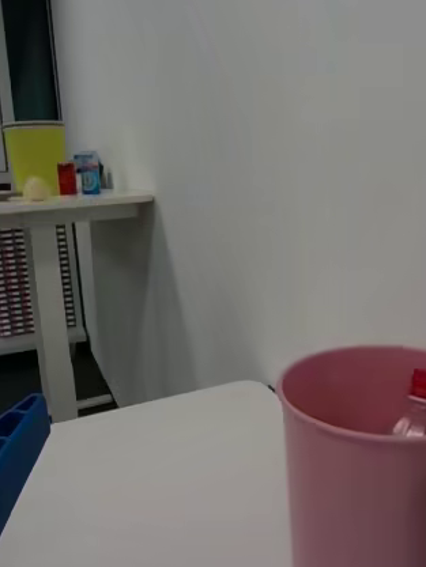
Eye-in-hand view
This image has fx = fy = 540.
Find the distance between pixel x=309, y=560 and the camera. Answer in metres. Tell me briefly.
Close to 0.39 meters.
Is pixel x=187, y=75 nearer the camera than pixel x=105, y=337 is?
Yes.
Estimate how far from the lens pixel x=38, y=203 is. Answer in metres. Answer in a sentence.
Its depth is about 1.45 meters.
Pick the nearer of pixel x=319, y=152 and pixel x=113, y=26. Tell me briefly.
Pixel x=319, y=152.
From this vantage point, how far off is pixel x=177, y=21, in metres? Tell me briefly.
Approximately 1.16 meters.
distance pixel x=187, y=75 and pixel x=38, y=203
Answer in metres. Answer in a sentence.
They're about 0.56 meters apart.
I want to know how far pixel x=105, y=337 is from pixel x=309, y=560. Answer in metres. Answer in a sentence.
I'd say 2.26 meters.
